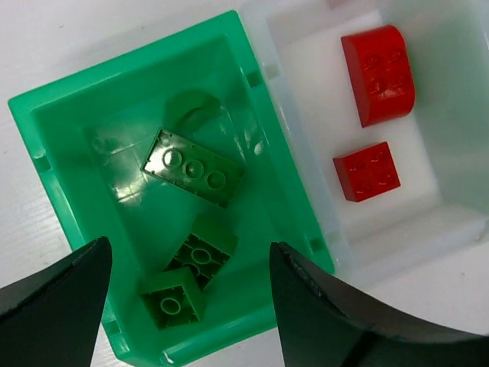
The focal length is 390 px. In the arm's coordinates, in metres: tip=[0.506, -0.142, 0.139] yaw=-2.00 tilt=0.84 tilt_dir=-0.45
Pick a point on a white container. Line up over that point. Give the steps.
White container: at (461, 213)
Where the gripper would land: (192, 222)
Gap right in the image ~ 0.175 m
Gap up in the image ~ 0.006 m
Image right, in the arm's axes = (cos(yaw), sin(yaw)) = (cos(-2.00), sin(-2.00)) = (-0.416, -0.909)
Image up, in the arm's axes = (-sin(yaw), cos(yaw)) = (0.909, -0.416)
Move = gap right * image right + gap up * image up = 0.175 * (-0.416, -0.909) + 0.006 * (0.909, -0.416) = (-0.067, -0.162) m
Target = tip + move = (0.506, -0.142) + (-0.067, -0.162) = (0.439, -0.304) m
Distance to move = sqrt((-0.067)**2 + (-0.162)**2) = 0.175 m
Lined up before the move (within 0.02 m)? 0.175 >= 0.02, so no
